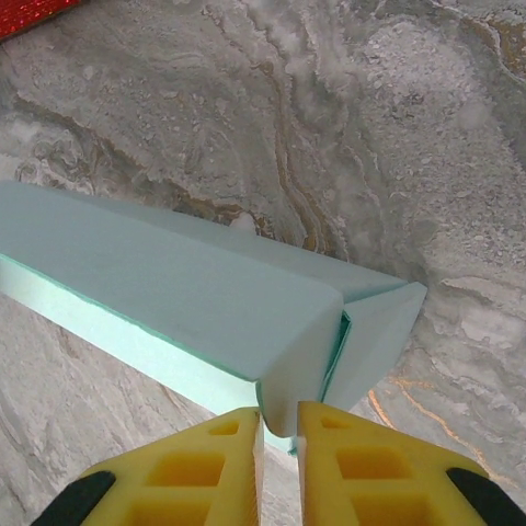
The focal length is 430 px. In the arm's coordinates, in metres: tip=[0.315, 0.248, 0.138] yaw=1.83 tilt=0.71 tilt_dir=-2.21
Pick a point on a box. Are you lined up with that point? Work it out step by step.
Box: at (164, 285)
Going straight down, the gripper lands at: (297, 416)
Gap right in the image ≈ -0.039 m
Gap up in the image ≈ 0.032 m
Image right, in the arm's axes = (cos(yaw), sin(yaw)) = (cos(1.83), sin(1.83)) = (-0.256, 0.967)
Image up, in the arm's axes = (-sin(yaw), cos(yaw)) = (-0.967, -0.256)
Move = gap right · image right + gap up · image up = -0.039 · (-0.256, 0.967) + 0.032 · (-0.967, -0.256) = (-0.021, -0.046) m
New position = tip + move = (0.315, 0.248) + (-0.021, -0.046) = (0.294, 0.202) m
Distance to move = √((-0.021)² + (-0.046)²) = 0.051 m
Lined up (within 0.02 m)? 0.051 ≥ 0.02, so no
